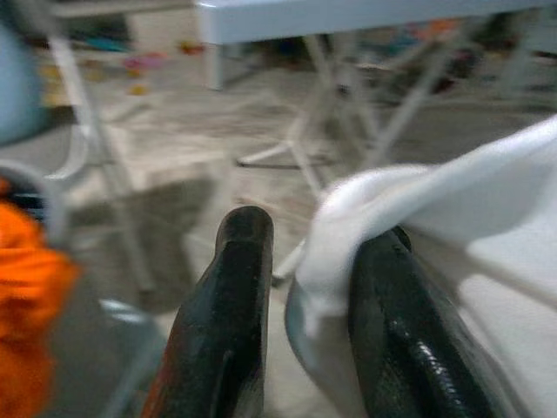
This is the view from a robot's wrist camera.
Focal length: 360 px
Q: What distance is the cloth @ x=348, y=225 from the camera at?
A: 74 millimetres
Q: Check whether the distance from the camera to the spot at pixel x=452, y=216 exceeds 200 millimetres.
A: no
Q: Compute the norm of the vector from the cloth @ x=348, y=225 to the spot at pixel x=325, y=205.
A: 11 millimetres
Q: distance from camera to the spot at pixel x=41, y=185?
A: 388 millimetres
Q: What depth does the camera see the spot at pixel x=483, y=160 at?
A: 74 millimetres
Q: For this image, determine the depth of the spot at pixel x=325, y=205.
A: 83 millimetres
